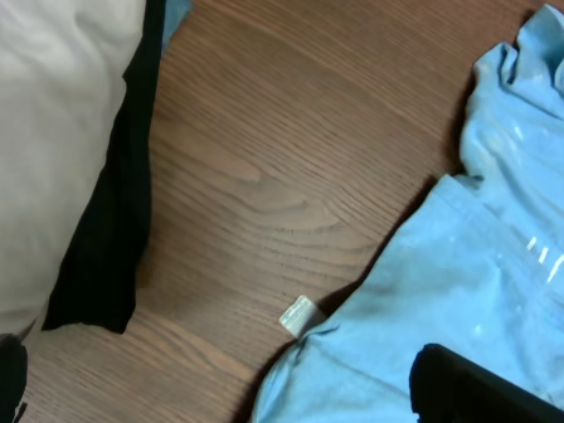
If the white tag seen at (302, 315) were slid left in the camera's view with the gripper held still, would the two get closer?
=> yes
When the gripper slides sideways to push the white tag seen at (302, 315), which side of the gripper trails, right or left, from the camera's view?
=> left
